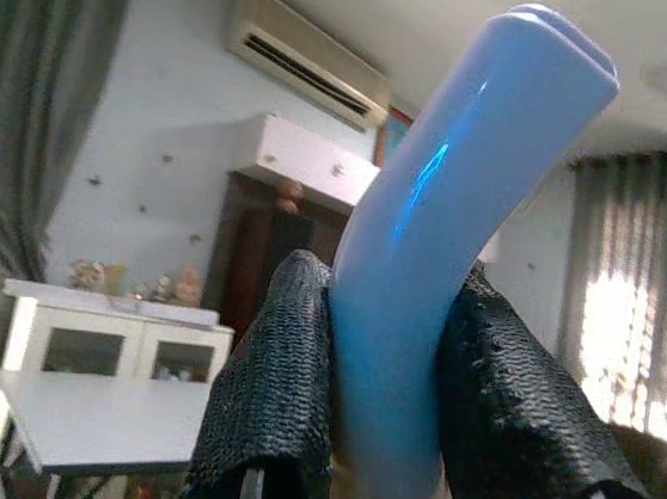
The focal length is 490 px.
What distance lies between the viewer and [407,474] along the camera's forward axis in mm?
79

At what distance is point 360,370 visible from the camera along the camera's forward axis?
7.6 cm

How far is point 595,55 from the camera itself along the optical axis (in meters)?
0.072

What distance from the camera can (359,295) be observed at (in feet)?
0.251

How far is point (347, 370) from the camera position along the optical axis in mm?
77

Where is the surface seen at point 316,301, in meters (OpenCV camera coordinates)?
(-0.003, 0.009, 0.082)

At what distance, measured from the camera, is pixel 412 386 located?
0.076 meters

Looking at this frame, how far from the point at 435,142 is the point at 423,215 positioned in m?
0.011

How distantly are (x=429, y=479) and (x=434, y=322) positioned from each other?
26 mm

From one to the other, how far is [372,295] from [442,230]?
0.015 meters

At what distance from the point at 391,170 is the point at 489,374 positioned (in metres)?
0.035

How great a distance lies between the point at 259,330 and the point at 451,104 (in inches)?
1.80

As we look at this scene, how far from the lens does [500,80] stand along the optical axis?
0.071 meters

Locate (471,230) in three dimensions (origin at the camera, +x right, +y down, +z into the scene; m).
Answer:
(0.021, -0.003, 0.075)

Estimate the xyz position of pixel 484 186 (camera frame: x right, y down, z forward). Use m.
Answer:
(0.023, -0.010, 0.074)

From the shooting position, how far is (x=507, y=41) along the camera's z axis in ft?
0.232

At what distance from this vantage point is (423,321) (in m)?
0.075
